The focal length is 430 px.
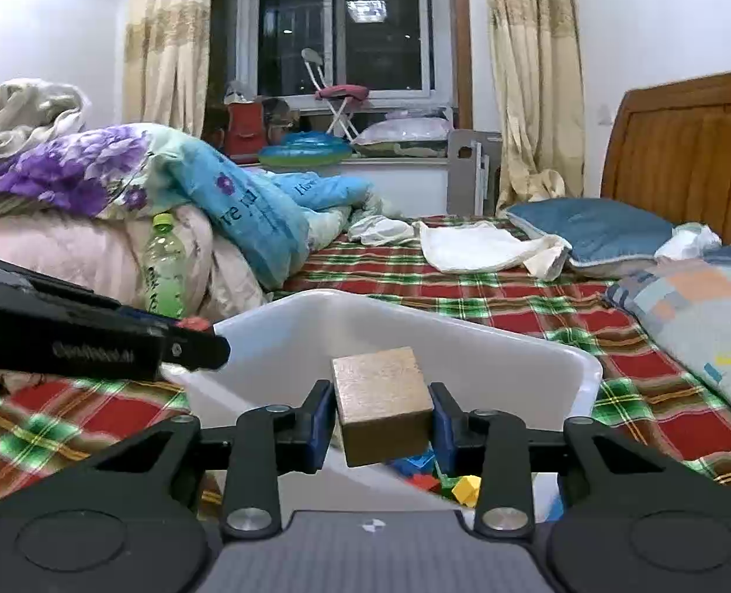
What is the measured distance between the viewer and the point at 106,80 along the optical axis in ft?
6.27

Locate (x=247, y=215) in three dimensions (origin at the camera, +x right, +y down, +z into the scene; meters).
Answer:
(-0.194, -0.132, 0.691)

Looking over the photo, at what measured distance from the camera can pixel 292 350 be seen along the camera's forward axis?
1.281ft

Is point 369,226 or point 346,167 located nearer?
point 369,226

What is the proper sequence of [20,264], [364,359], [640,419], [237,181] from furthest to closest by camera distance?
[237,181]
[20,264]
[640,419]
[364,359]

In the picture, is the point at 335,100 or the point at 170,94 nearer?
the point at 170,94

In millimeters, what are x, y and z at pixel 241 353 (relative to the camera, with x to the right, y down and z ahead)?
(-101, 47, 343)

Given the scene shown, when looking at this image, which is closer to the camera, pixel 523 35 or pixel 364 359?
pixel 364 359

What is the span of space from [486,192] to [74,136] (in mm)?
1873

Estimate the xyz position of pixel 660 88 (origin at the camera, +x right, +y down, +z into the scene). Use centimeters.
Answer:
(95.9, -68.1, 106.4)

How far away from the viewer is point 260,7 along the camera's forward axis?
2466 millimetres

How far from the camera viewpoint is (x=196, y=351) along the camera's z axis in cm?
16.7

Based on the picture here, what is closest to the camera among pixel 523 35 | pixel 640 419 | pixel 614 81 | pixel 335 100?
pixel 640 419

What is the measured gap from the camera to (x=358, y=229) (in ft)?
4.25

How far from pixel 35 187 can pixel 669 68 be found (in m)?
1.68

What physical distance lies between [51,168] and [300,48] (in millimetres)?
2527

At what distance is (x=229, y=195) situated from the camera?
0.67 meters

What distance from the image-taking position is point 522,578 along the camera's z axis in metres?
0.04

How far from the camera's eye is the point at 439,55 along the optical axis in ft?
7.99

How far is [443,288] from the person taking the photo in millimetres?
847

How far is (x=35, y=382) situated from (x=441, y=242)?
936 mm

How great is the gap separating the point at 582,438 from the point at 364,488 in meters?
0.12

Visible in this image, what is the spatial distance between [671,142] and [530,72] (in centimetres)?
97.5
